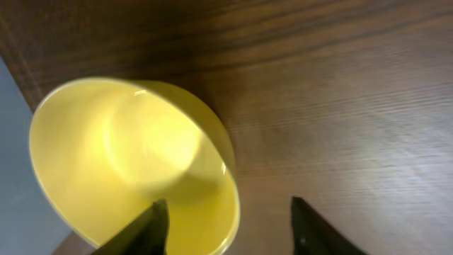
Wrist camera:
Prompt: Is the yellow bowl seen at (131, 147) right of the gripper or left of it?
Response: Easy: left.

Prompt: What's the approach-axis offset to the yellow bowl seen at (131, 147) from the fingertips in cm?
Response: Still 7.4 centimeters.

